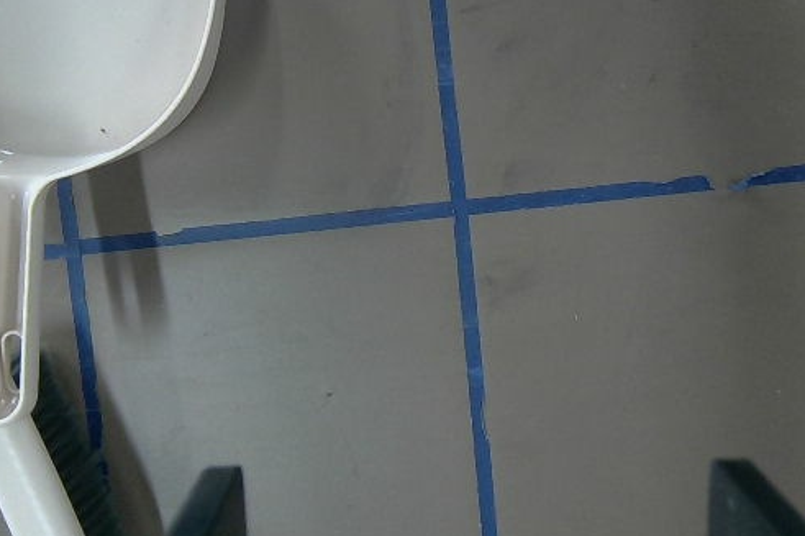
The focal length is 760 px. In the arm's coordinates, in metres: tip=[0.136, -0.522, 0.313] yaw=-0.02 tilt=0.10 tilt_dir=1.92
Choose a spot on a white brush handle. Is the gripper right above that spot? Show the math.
White brush handle: at (22, 474)
Spot straight below the gripper: (456, 296)
Offset right in the picture ≈ -0.249 m
Offset up in the picture ≈ -0.091 m
Picture right, in the arm's axes = (cos(yaw), sin(yaw)) = (cos(-0.02), sin(-0.02)) = (1.000, -0.020)
Picture up, in the arm's axes = (-sin(yaw), cos(yaw)) = (0.020, 1.000)
Move = offset right × picture right + offset up × picture up = -0.249 × (1.000, -0.020) + (-0.091) × (0.020, 1.000) = (-0.251, -0.086) m
Target = tip + move = (0.136, -0.522) + (-0.251, -0.086) = (-0.115, -0.608) m
Length of the move = √((-0.251)² + (-0.086)²) = 0.265 m
Lined up (within 0.02 m)? 0.265 ≥ 0.02, so no
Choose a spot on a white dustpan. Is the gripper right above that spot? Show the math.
White dustpan: at (54, 36)
Spot straight below the gripper: (456, 296)
Offset right in the picture ≈ -0.241 m
Offset up in the picture ≈ 0.165 m
Picture right, in the arm's axes = (cos(yaw), sin(yaw)) = (cos(-0.02), sin(-0.02)) = (1.000, -0.020)
Picture up, in the arm's axes = (-sin(yaw), cos(yaw)) = (0.020, 1.000)
Move = offset right × picture right + offset up × picture up = -0.241 × (1.000, -0.020) + 0.165 × (0.020, 1.000) = (-0.238, 0.170) m
Target = tip + move = (0.136, -0.522) + (-0.238, 0.170) = (-0.102, -0.352) m
Length of the move = √((-0.238)² + 0.170²) = 0.292 m
Lined up (within 0.02 m)? 0.292 ≥ 0.02, so no
